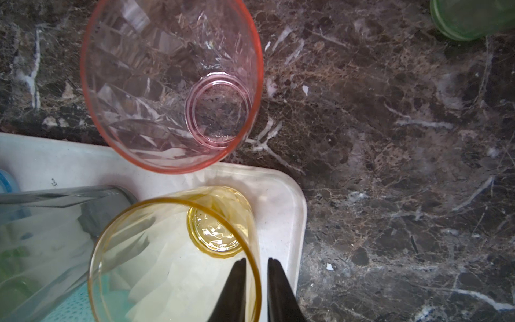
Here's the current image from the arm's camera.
Question: How far would the fingers have to move in a straight line to touch the tray @ (45, 163)? Use centimeters.
Answer: 23 centimeters

